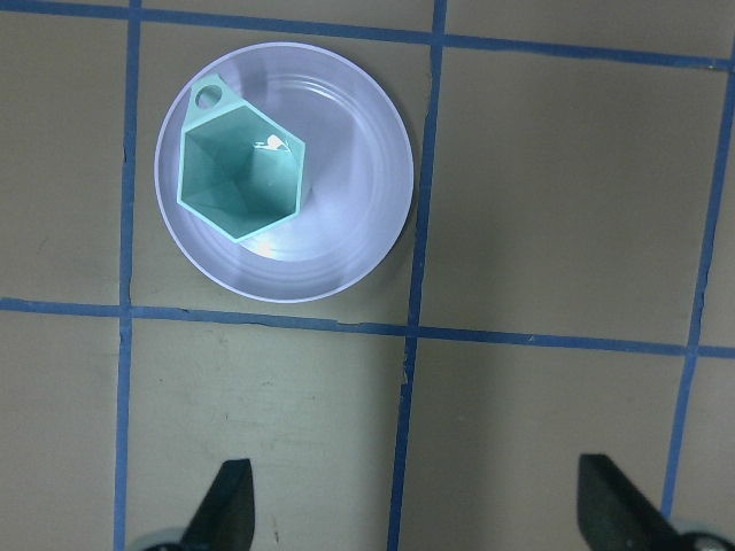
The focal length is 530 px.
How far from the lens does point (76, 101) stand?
0.43m

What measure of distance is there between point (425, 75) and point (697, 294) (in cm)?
29.5

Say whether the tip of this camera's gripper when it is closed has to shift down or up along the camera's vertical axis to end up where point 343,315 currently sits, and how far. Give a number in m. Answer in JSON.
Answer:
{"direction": "up", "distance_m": 0.026}

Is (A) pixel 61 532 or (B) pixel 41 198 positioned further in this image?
(A) pixel 61 532

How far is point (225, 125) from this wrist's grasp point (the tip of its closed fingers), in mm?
269

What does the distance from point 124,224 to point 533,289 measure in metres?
0.35

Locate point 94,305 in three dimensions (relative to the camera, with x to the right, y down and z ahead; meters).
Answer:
(-0.233, 0.024, 0.450)

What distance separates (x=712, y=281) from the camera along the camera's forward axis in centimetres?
45.2

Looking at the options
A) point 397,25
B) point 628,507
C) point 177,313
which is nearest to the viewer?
point 628,507

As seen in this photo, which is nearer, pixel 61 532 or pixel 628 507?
pixel 628 507

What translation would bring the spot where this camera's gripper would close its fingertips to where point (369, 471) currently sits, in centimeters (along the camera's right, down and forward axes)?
(-1.4, 11.3, 30.8)

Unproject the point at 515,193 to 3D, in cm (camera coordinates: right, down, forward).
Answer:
(12.0, -7.0, 44.2)

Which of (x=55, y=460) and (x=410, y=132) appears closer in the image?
(x=410, y=132)

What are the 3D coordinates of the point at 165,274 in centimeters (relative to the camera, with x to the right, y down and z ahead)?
(-17.2, -0.2, 44.8)

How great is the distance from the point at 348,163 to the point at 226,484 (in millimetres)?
334

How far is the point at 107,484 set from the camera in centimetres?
46.8

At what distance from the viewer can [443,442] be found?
1.530ft

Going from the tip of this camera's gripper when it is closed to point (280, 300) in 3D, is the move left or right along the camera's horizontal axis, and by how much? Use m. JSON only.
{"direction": "left", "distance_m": 0.084}

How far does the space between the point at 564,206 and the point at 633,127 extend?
0.275 ft

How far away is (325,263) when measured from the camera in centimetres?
43.9

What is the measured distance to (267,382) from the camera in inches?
18.07

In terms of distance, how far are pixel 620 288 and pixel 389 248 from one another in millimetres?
203

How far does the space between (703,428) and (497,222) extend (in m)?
0.26

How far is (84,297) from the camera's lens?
1.473 feet

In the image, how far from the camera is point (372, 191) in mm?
432

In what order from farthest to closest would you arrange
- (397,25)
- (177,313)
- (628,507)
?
(177,313)
(397,25)
(628,507)

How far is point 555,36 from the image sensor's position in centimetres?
42.7
